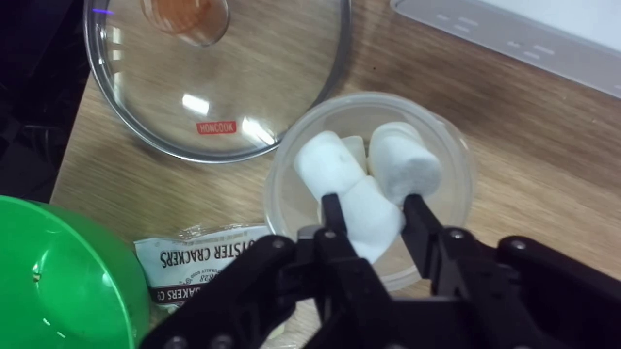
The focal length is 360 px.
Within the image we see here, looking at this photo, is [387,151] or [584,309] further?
[387,151]

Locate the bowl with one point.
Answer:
(293, 207)

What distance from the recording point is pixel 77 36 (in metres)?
0.271

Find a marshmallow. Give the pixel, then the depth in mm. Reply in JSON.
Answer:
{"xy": [371, 220], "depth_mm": 152}

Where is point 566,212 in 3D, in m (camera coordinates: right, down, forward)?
(0.152, 0.022, 0.211)

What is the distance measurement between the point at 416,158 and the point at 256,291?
9.0cm

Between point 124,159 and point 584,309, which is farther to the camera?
point 124,159

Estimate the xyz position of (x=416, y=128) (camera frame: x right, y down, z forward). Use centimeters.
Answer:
(5.2, -2.4, 17.6)

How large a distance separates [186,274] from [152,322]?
4.8 centimetres

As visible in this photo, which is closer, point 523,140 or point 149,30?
point 523,140

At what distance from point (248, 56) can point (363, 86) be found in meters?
0.075

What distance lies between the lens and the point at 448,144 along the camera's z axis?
0.173 metres

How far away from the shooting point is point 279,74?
22.4cm

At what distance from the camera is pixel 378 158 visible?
165 mm

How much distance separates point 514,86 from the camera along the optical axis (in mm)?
207

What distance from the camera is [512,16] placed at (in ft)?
0.511

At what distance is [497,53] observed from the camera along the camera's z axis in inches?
8.12

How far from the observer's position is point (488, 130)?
0.695 feet
